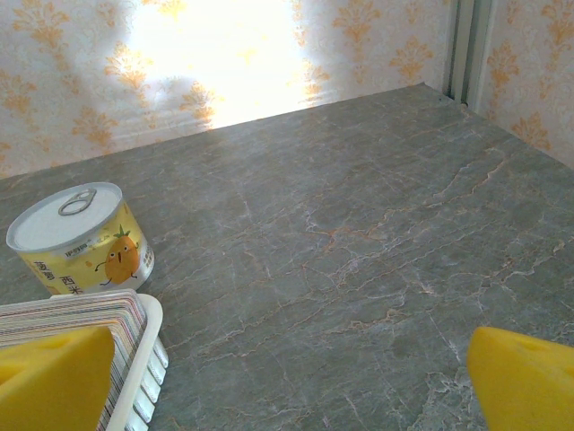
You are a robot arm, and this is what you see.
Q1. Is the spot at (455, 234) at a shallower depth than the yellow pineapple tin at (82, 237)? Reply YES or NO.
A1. NO.

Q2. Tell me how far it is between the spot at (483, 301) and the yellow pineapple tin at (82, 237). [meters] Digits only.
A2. 0.247

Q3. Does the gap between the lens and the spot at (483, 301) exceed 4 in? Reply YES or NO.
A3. YES.

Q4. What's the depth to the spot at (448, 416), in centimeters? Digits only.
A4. 16.0

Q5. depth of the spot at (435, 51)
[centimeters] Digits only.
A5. 46.8

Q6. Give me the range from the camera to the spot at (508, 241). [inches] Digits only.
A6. 9.3

